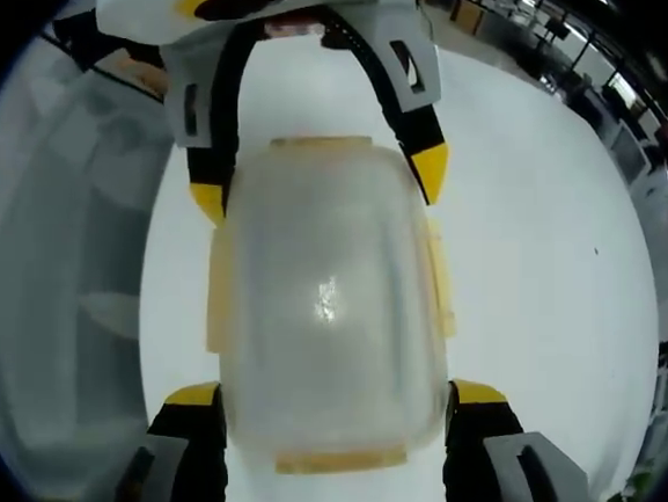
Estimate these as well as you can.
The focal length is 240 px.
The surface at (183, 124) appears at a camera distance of 0.098 m.
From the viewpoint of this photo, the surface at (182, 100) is 0.088 m away.
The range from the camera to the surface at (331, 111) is 0.249 m.
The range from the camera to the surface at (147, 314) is 0.163 m.
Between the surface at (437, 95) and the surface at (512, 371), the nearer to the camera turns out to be the surface at (437, 95).
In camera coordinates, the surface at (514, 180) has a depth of 0.234 m.
